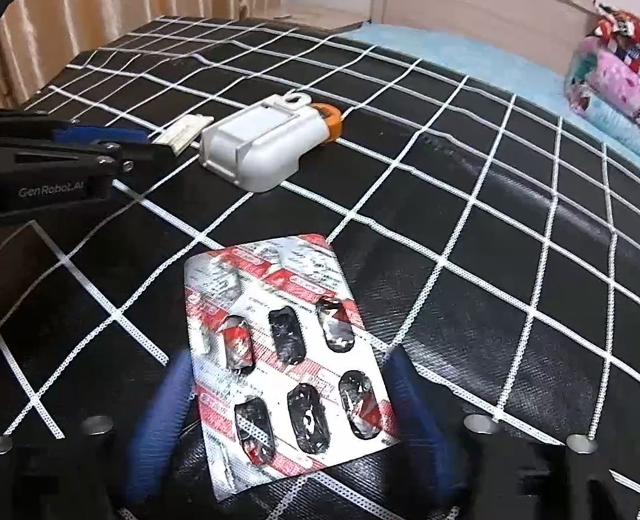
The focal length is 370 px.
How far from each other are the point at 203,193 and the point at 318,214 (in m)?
0.06

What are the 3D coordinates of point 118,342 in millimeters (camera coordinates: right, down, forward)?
(-79, 33, 125)

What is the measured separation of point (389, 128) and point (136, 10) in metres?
1.42

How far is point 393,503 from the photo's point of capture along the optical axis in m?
0.10

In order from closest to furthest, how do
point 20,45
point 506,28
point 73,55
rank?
1. point 20,45
2. point 73,55
3. point 506,28

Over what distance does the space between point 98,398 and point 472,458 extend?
0.12 meters

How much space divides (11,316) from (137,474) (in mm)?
127

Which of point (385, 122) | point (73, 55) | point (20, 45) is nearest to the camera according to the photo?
point (385, 122)

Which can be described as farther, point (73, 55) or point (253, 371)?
point (73, 55)

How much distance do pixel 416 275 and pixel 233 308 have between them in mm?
79

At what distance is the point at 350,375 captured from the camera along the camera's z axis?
0.388 feet

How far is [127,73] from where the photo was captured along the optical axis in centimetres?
28.4

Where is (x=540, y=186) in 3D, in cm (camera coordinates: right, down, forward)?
(14.5, -4.8, 20.4)

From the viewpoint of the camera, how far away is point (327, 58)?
302 mm

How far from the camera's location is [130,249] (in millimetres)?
154

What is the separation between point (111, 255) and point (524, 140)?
285mm

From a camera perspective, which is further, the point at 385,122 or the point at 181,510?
the point at 385,122

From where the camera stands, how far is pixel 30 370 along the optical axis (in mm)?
111

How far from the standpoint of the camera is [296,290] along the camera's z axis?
0.444ft

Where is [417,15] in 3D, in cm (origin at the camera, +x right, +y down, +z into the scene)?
(50.6, -121.4, 147.2)

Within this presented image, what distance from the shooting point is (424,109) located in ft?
0.82

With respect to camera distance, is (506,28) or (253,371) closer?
(253,371)

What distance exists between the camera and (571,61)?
3.913 ft
